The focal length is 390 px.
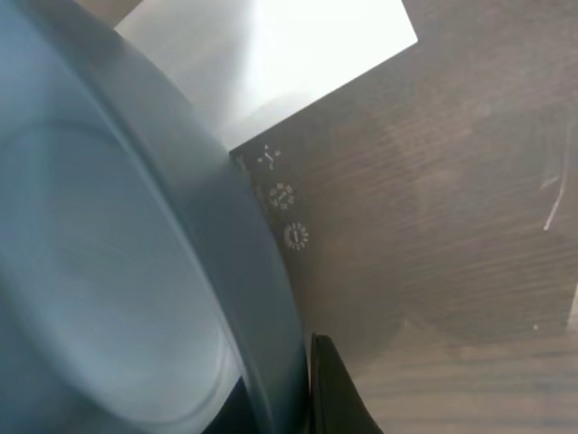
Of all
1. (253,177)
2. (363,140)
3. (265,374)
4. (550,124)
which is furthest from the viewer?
(253,177)

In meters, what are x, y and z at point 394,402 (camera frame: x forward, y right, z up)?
(0.139, 0.038, -0.066)

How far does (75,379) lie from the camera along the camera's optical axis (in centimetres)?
15.9

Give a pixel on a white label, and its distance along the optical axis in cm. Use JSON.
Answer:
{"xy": [289, 48], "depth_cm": 13.6}

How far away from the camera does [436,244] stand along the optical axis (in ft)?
0.41

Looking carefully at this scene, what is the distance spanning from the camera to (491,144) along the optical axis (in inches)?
4.45

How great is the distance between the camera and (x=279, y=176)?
0.15 m

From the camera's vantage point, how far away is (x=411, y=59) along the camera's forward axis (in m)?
0.12

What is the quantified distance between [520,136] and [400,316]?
0.07 meters

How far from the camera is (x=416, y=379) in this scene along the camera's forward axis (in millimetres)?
134

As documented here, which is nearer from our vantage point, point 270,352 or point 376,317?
point 270,352

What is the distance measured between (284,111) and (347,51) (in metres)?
0.03

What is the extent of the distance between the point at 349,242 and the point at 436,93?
0.06m

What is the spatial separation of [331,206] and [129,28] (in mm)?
118

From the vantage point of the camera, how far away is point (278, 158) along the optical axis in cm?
14.5

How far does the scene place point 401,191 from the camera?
126mm

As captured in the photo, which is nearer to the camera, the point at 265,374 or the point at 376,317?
the point at 265,374

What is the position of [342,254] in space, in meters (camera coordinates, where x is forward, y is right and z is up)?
(0.139, 0.019, -0.013)
